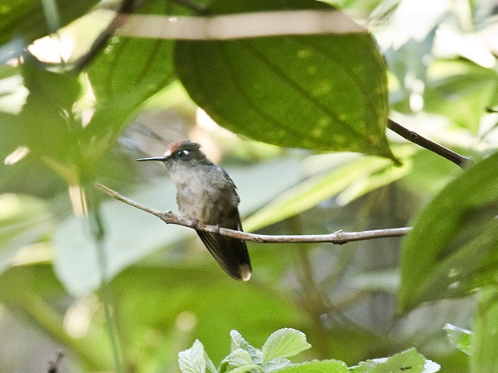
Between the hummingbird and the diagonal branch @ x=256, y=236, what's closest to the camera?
the diagonal branch

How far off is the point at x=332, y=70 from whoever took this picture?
43 cm

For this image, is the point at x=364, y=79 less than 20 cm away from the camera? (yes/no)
no

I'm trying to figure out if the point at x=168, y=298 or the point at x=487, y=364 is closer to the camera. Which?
the point at x=487, y=364

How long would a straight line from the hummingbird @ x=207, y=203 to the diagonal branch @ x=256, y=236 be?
10 cm

